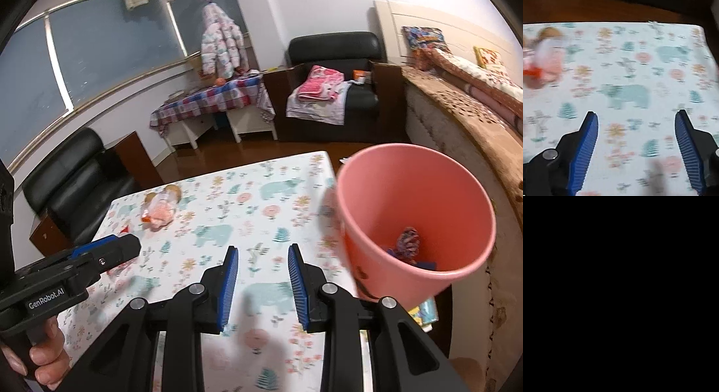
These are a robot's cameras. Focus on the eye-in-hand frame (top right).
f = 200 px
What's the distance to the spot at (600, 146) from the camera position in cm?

Around 21.9 cm.

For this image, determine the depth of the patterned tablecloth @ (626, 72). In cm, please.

Around 28.6 cm.

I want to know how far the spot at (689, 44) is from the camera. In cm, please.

Around 34.2 cm.

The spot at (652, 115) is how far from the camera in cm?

Around 25.2 cm.

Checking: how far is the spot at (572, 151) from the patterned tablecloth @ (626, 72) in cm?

Around 20.9 cm.

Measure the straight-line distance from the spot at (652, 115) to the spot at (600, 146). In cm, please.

Around 7.7 cm.

